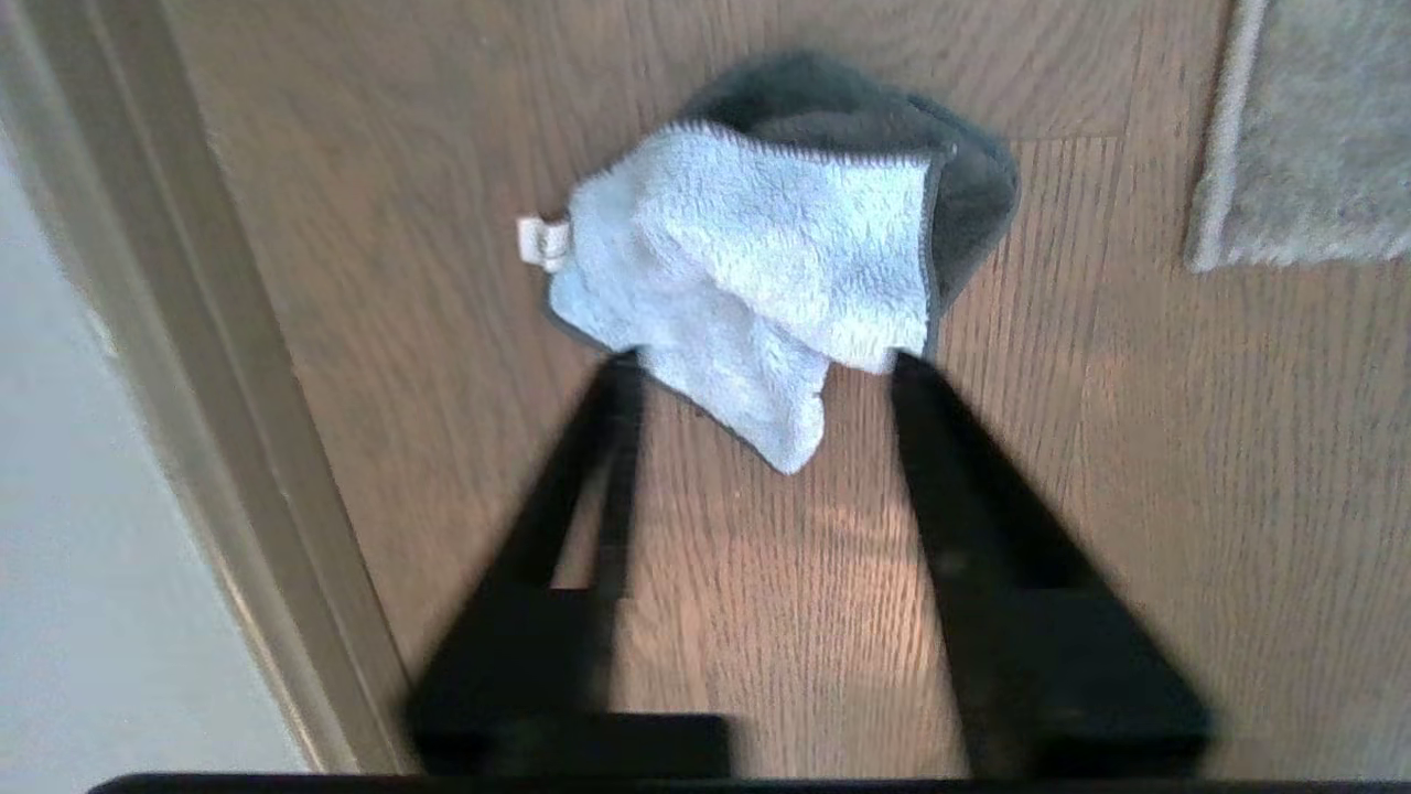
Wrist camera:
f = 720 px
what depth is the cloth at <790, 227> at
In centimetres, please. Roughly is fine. 23 cm
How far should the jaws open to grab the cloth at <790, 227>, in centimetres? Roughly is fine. 12 cm
